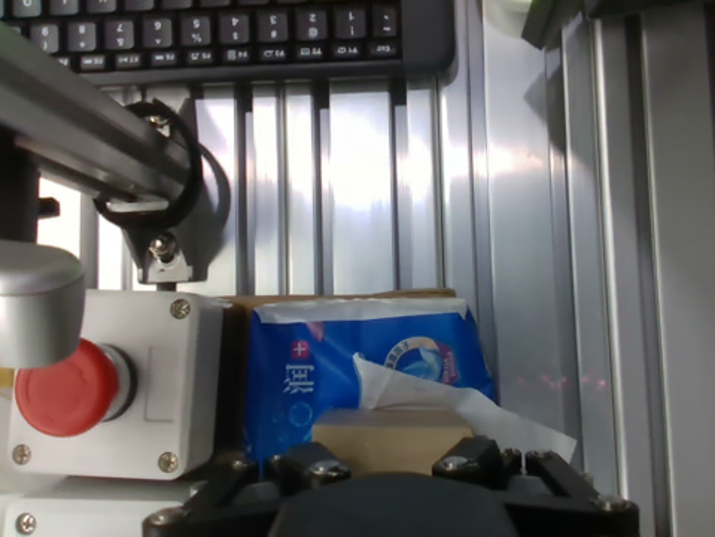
Q: What is the distance between the camera and the spot at pixel (82, 212)? [inches] Round it.
A: 14 inches.
Q: What is the distance between the camera and the spot at pixel (335, 167)? [inches] Round it.
A: 14 inches.
Q: What is the distance between the camera and the small pale tan wooden cube near (388, 445)? [inches] Round it.
A: 8 inches.
